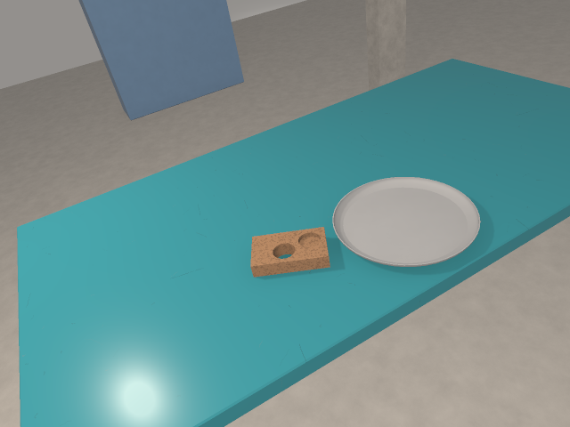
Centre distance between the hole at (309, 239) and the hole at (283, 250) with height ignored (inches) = 1.6
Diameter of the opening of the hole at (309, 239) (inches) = 1.3
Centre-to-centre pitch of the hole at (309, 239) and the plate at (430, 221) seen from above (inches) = 5.8
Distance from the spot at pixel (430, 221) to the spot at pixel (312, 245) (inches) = 7.2
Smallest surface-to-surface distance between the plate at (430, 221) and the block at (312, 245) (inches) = 0.6
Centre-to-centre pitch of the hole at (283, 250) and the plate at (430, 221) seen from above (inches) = 7.4
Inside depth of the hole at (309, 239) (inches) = 0.3
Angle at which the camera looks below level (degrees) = 36
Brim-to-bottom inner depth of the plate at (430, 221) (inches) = 0.4
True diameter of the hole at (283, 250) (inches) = 1.3
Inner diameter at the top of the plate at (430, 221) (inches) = 8.2
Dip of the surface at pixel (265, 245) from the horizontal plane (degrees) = 0
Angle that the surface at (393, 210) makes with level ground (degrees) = 0
